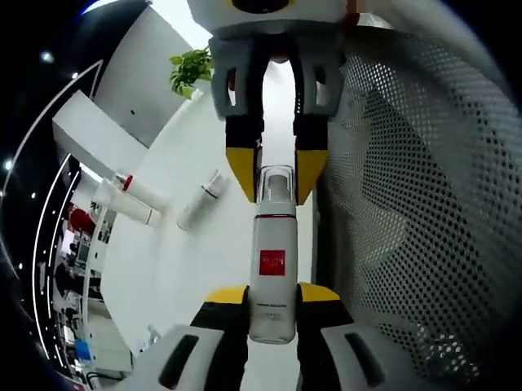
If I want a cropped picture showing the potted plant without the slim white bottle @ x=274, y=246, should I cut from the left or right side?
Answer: right
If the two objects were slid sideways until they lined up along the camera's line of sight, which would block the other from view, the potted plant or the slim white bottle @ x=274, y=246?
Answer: the slim white bottle
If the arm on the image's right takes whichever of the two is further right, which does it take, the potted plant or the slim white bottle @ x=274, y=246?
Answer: the slim white bottle
